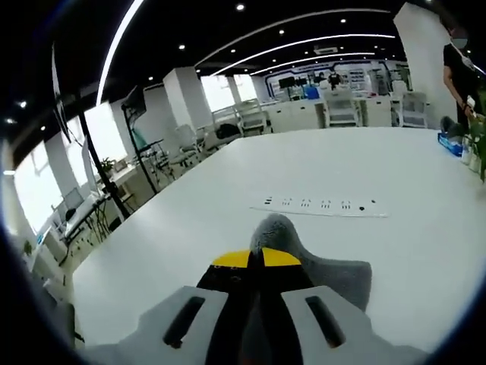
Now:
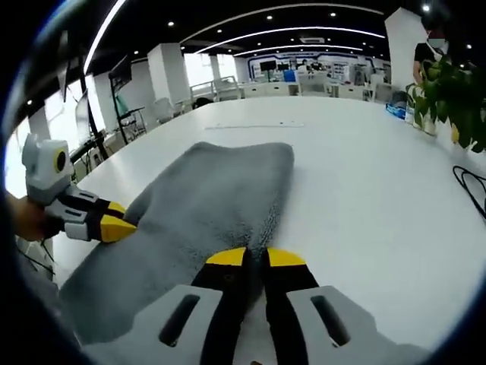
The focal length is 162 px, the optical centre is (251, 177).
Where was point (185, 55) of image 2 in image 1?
[202, 78]
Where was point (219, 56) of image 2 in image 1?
[235, 77]
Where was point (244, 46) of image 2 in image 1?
[259, 64]
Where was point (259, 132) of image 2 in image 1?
[338, 237]
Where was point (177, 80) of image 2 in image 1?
[196, 105]
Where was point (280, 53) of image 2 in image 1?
[296, 68]
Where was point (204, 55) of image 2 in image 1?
[221, 77]
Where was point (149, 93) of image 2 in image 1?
[169, 119]
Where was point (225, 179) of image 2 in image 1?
out of view
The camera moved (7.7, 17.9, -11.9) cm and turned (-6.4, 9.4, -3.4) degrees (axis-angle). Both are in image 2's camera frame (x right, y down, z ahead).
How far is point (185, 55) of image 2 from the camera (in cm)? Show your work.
In image 1: (202, 78)
Lens distortion: too large to triangulate
Estimated depth ≈ 405.2 cm
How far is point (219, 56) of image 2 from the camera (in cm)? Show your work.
In image 1: (235, 77)
Lens distortion: too large to triangulate
Estimated depth ≈ 527.8 cm
